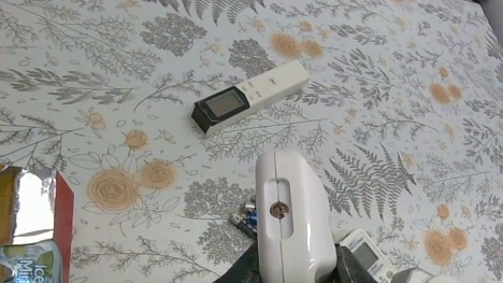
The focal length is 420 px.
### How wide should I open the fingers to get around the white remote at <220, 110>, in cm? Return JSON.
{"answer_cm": 3.3}

